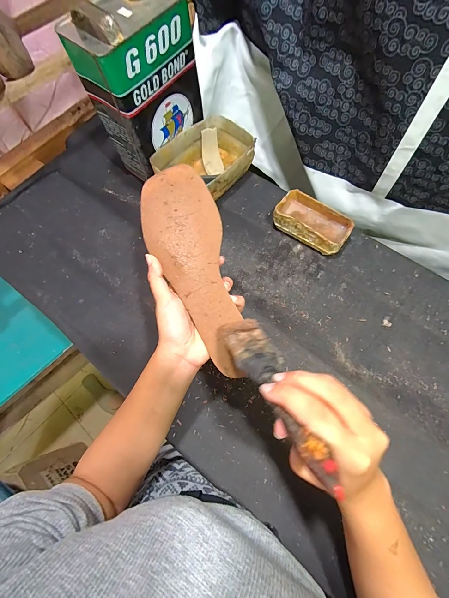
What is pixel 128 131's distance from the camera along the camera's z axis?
46.3 centimetres

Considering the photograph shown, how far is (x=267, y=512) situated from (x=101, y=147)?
0.731m

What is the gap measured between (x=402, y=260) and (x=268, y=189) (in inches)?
10.72

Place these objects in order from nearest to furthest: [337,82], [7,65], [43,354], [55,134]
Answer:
[7,65], [337,82], [55,134], [43,354]

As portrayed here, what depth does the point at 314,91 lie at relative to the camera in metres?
0.524

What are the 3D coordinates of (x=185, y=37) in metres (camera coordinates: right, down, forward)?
(-0.057, -0.386, 0.416)

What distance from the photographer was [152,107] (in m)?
0.448

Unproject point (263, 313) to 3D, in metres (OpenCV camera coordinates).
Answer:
(0.065, 0.025, 0.468)

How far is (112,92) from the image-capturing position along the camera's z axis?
15.55 inches

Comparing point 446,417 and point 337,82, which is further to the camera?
point 337,82

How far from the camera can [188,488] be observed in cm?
36.8

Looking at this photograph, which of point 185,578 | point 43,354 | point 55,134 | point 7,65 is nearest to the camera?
point 185,578

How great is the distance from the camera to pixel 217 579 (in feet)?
0.648

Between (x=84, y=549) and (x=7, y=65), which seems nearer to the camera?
(x=84, y=549)

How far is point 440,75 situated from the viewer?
0.396 meters

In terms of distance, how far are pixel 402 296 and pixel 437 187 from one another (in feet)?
0.779

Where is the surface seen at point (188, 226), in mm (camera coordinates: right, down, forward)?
(-40, -81, 314)

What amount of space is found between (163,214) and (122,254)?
0.241 m

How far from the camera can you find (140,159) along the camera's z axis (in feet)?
1.669

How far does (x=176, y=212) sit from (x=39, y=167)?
47.9cm

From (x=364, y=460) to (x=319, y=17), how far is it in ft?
2.047

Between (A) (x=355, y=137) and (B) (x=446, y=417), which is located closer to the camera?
(B) (x=446, y=417)

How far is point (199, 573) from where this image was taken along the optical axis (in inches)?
7.75
